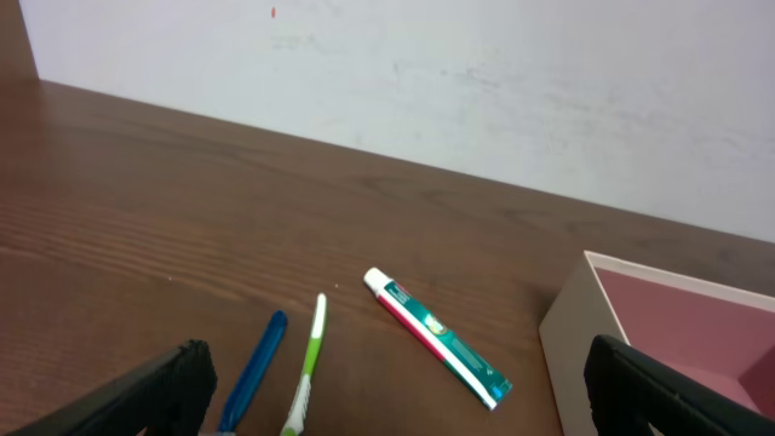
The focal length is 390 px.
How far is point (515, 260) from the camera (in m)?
0.444
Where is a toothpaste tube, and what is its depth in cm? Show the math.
Pixel: (482, 379)
Edges: (369, 269), (501, 397)
Apparent size = sqrt((501 - 369)^2 + (397 - 269)^2) = 184 px
Physical size ≈ 14.5 cm
Depth = focal length * physical size / apparent size = 390 * 14.5 / 184 = 30.7 cm
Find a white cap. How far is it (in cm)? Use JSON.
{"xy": [375, 279], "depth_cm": 34.2}
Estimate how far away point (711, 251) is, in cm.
57.0
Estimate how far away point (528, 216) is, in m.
0.545
